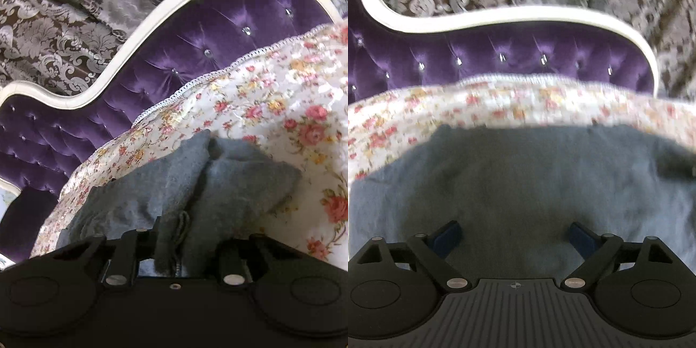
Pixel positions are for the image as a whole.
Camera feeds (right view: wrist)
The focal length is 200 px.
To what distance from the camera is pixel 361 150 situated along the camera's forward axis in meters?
0.216

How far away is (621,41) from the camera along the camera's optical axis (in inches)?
14.67

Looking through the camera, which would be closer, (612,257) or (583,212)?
(612,257)

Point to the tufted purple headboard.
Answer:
[438,61]

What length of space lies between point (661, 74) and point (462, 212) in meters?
0.673

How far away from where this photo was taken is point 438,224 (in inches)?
5.99

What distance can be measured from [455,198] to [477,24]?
0.383 meters

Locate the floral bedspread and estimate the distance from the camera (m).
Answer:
(384, 129), 0.253 m

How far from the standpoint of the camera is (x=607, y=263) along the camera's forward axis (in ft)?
0.232

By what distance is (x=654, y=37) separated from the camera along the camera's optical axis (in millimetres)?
385

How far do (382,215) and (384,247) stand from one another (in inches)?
3.90

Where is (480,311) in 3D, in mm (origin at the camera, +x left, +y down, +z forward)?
(12, 40, 46)

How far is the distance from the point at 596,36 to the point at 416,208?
19.28 inches

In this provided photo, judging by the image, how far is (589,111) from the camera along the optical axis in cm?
31.9

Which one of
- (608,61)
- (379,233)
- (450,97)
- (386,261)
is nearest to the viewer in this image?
(386,261)

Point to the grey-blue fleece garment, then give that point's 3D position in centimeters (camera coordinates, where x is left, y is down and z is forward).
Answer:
[518,182], at (0.4, 0.8, 18.8)

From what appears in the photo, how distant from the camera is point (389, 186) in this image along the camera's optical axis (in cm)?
17.0

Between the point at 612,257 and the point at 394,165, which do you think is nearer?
the point at 612,257

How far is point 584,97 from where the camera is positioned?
1.134ft

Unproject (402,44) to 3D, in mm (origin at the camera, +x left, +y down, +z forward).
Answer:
(262, -289, 312)
